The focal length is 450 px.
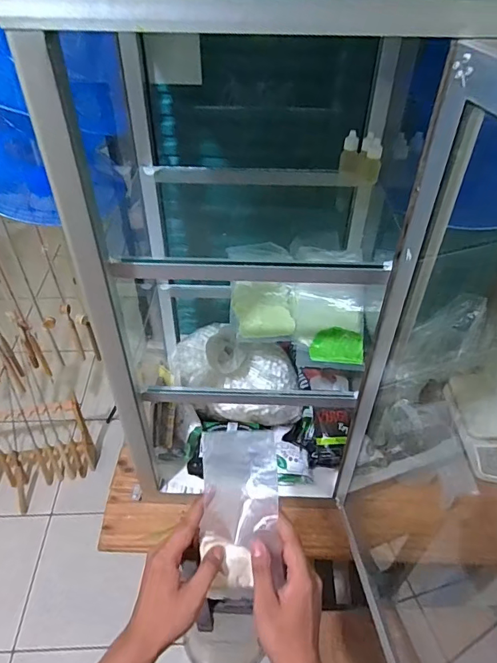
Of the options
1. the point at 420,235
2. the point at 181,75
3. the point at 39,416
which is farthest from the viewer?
the point at 39,416

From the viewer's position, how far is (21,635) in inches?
51.12

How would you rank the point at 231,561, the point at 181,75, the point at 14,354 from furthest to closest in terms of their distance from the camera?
the point at 14,354, the point at 181,75, the point at 231,561

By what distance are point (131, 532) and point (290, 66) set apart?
0.800 m

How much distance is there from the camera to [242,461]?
525 millimetres

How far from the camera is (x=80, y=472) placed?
1645 mm

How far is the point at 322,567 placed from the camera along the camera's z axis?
1.086 m

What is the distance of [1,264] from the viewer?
1176 mm

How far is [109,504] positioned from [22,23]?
0.669 metres

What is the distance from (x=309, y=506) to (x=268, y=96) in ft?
2.314

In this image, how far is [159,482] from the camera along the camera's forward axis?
0.740m

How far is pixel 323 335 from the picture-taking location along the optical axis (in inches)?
26.54

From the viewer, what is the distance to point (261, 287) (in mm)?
742

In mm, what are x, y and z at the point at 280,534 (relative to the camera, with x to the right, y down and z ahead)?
(35, 221, 492)

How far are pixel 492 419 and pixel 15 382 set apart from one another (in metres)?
1.325

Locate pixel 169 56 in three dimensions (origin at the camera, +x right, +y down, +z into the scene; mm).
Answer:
(-101, -349, 573)

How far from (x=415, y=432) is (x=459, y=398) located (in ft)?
0.592

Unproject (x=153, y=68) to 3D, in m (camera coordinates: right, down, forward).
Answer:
(-0.122, -0.337, 0.580)

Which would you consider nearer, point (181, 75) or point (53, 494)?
point (181, 75)

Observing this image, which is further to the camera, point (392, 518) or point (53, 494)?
point (53, 494)

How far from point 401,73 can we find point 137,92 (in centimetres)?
33.2

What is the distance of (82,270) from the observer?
17.66 inches

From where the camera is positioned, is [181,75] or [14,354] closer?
[181,75]
